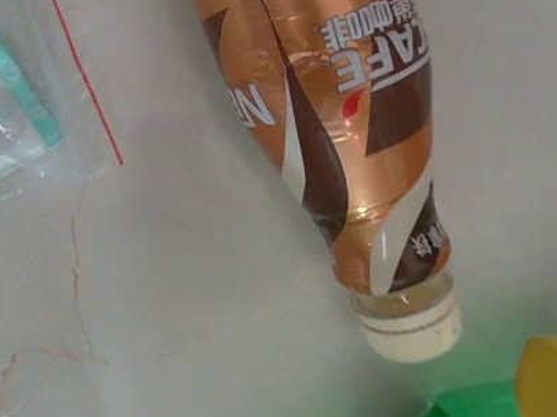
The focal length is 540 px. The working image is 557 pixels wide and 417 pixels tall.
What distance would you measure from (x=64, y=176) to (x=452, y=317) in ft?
0.431

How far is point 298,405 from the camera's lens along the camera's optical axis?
7.87 inches

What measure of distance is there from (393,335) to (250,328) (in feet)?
0.162

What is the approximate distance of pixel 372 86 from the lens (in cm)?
13.5

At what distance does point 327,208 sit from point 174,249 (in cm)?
5.9

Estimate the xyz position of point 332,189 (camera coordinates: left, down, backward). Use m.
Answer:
(-0.015, -0.006, -0.150)

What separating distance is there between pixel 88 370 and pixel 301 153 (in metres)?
0.105

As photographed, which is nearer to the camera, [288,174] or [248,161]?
[288,174]

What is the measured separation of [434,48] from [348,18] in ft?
0.260

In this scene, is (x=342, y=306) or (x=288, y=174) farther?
(x=342, y=306)

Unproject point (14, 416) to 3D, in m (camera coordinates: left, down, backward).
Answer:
(0.088, 0.069, -0.179)

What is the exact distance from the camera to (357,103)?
0.136 metres

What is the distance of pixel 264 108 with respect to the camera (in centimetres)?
14.2

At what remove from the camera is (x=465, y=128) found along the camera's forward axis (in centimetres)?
20.2

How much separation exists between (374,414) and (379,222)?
8.8cm

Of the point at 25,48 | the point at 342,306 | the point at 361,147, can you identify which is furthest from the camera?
the point at 342,306

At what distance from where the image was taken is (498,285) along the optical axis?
0.212m

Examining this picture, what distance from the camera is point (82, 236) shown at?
0.177m

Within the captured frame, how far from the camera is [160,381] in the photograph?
0.188 m

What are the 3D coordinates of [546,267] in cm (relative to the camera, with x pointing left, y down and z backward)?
(-10.1, 2.2, -21.5)

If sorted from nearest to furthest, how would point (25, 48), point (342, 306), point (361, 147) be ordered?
point (361, 147) → point (25, 48) → point (342, 306)

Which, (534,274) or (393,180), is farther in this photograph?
(534,274)

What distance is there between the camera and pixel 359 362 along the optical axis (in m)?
0.203
